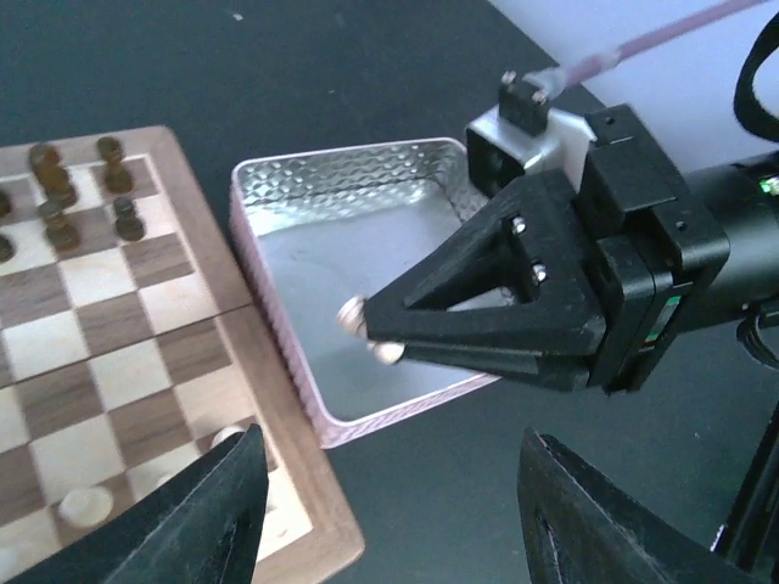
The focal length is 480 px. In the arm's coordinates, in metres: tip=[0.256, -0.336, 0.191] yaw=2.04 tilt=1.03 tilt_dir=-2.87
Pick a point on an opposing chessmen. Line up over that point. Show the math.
Opposing chessmen: pixel (52, 177)
Going straight down, the gripper lands at: (291, 530)
Offset right in the picture ≈ -0.145 m
Offset up in the picture ≈ 0.156 m
Picture right, in the arm's axes = (cos(yaw), sin(yaw)) = (cos(2.04), sin(2.04)) = (-0.452, 0.892)
Picture up, in the arm's axes = (-sin(yaw), cos(yaw)) = (-0.892, -0.452)
Move = offset right × picture right + offset up × picture up = -0.145 × (-0.452, 0.892) + 0.156 × (-0.892, -0.452) = (-0.074, -0.200) m
Target = tip + move = (0.256, -0.336) + (-0.074, -0.200) = (0.182, -0.536) m
Length of the move = √((-0.074)² + (-0.200)²) = 0.213 m
Lined up to begin with (within 0.02 m)? 0.213 ≥ 0.02, so no
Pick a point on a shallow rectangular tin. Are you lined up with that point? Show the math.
Shallow rectangular tin: pixel (329, 224)
Going straight down, the gripper lands at: (291, 530)
Offset right in the picture ≈ 0.006 m
Offset up in the picture ≈ 0.197 m
Picture right, in the arm's axes = (cos(yaw), sin(yaw)) = (cos(2.04), sin(2.04)) = (-0.452, 0.892)
Picture up, in the arm's axes = (-sin(yaw), cos(yaw)) = (-0.892, -0.452)
Move = offset right × picture right + offset up × picture up = 0.006 × (-0.452, 0.892) + 0.197 × (-0.892, -0.452) = (-0.178, -0.084) m
Target = tip + move = (0.256, -0.336) + (-0.178, -0.084) = (0.078, -0.420) m
Length of the move = √((-0.178)² + (-0.084)²) = 0.197 m
Lined up (within 0.02 m)? 0.197 ≥ 0.02, so no
